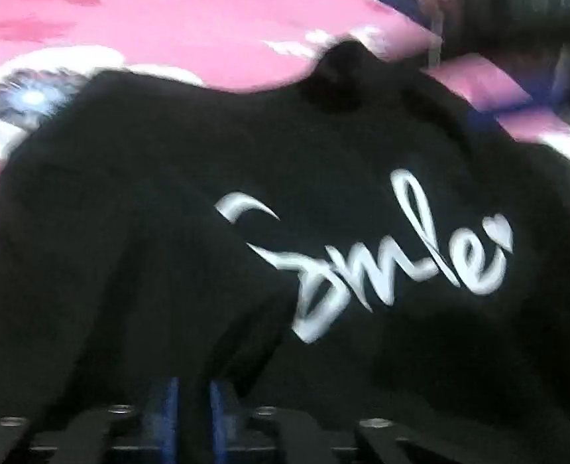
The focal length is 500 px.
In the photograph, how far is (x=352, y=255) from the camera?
23.8 cm

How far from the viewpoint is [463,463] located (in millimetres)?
80

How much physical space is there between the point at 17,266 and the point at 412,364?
6.53 inches

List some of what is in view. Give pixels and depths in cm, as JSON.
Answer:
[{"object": "pink floral bedspread", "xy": [192, 28], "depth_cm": 48.2}]

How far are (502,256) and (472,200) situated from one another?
4.6cm

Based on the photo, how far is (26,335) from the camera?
0.152m

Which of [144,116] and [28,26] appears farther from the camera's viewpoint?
[28,26]

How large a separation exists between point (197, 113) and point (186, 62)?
0.120 m

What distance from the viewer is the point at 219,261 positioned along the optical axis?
0.205m

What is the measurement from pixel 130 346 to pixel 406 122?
0.246 m

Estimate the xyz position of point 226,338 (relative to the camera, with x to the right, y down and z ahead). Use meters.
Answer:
(-0.020, 0.036, 0.168)

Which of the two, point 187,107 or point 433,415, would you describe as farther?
point 187,107

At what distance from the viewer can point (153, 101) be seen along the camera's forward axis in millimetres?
306

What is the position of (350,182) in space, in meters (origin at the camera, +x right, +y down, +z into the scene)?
(0.037, -0.028, 0.280)

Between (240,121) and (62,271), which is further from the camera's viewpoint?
(240,121)

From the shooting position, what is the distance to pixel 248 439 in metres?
0.095

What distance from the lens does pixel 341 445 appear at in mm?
91

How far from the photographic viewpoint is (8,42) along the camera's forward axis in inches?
16.44
